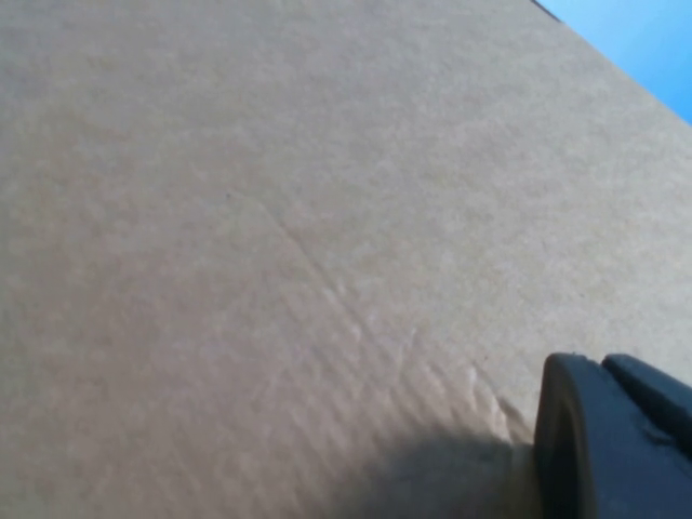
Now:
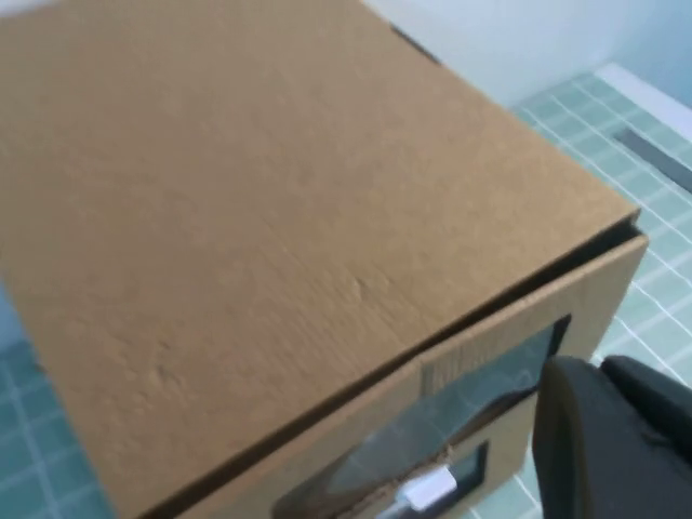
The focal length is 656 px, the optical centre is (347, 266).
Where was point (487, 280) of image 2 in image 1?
out of view
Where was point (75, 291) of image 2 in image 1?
out of view
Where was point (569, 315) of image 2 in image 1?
out of view
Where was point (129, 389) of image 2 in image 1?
out of view
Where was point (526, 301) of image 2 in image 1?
out of view
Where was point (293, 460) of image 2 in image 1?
out of view
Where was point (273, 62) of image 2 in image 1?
out of view
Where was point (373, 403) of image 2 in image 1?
out of view
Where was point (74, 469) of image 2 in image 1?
out of view
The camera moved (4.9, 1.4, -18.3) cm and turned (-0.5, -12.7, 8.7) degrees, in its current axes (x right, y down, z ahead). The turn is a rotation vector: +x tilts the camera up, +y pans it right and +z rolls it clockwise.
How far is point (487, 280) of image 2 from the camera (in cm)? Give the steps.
In image 1: out of view, so can't triangulate
Depth ≈ 31.3 cm
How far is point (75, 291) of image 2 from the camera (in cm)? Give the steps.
In image 1: out of view, so can't triangulate
Depth ≈ 31.3 cm
